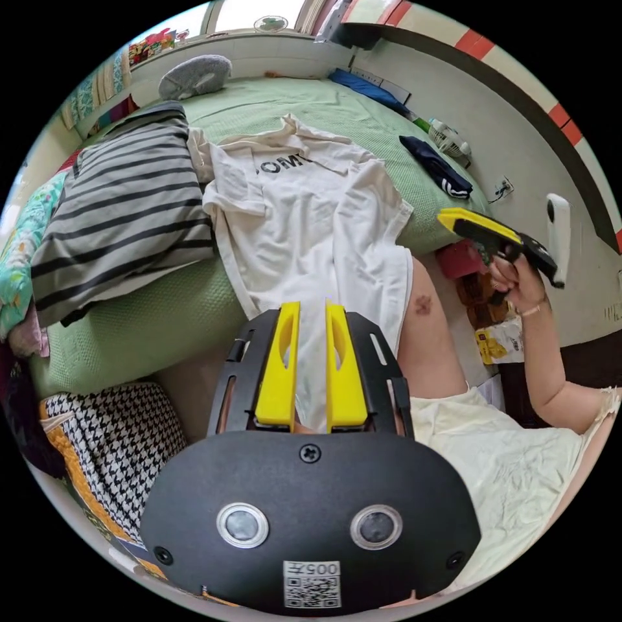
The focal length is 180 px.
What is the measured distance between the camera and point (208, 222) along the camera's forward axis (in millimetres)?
256

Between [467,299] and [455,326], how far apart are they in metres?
0.247

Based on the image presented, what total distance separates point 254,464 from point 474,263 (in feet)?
4.553

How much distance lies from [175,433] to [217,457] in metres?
0.764

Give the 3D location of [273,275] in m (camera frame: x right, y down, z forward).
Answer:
(-0.072, -0.069, 0.312)

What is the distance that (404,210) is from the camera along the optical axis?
40.2 centimetres

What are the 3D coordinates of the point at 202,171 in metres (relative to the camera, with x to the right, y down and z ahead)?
(-0.253, -0.322, 0.286)

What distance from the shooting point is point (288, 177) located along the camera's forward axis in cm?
34.8

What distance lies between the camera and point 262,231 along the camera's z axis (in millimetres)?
311

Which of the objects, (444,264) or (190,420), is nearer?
(190,420)

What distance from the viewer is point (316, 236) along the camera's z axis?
331mm

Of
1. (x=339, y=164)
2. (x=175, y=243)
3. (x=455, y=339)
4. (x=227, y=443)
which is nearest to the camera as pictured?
(x=227, y=443)

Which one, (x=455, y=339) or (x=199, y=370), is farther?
(x=455, y=339)

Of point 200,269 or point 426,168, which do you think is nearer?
point 200,269

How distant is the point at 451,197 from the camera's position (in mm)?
504

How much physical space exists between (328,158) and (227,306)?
457 mm

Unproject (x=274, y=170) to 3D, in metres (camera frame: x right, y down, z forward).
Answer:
(-0.095, -0.340, 0.345)

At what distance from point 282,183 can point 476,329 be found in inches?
64.80

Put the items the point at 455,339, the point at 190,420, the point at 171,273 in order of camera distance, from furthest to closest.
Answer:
1. the point at 455,339
2. the point at 190,420
3. the point at 171,273

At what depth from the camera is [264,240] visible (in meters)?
0.309

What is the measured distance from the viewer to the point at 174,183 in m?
0.199

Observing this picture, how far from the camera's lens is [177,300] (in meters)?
0.263

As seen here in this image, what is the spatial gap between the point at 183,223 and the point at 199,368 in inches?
25.25
